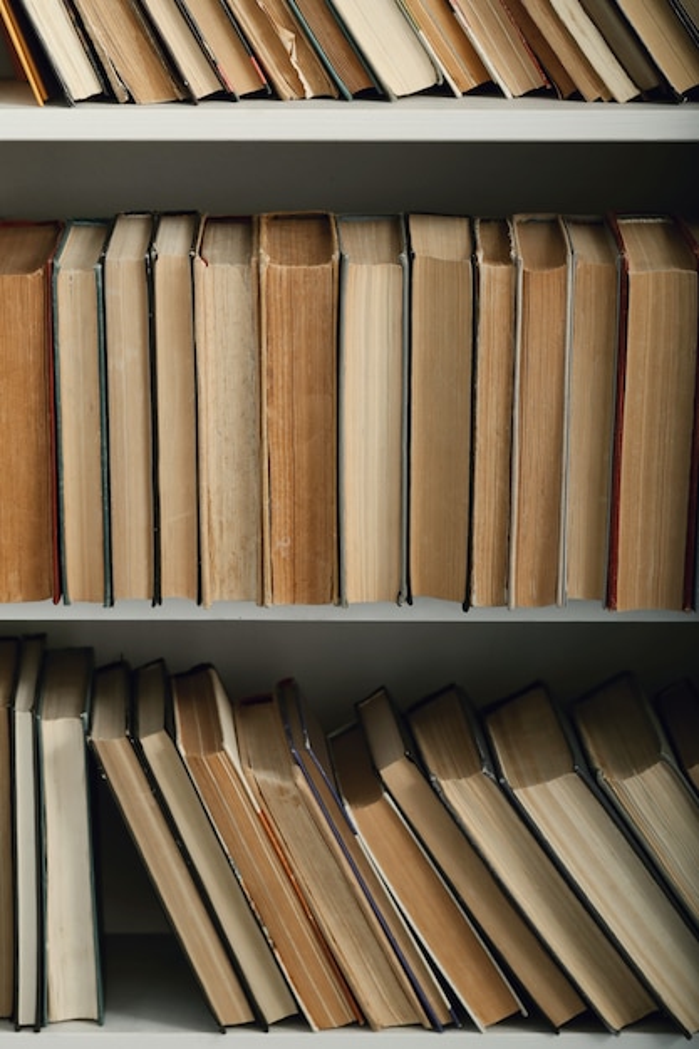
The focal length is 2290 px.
does point x=220, y=651 sit closer to the lens than the tan book at x=227, y=408 does
Return JSON.
Answer: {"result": false}
Estimate the real-world distance between the tan book at x=227, y=408 and the book at x=25, y=842. (in m) Return JSON.
Answer: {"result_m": 0.271}
Taking depth into account, what's the distance between point x=220, y=651 and the brown book at x=297, y=408? (in m) Return JSON.
Answer: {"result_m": 0.284}
Along the viewing direction, how far away is the brown book at x=297, y=408? (in m) Return JSON.
Answer: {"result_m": 1.181}
Give me the range from the camera to the book at x=25, y=842. (in m) Return JSON.
Answer: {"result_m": 1.258}
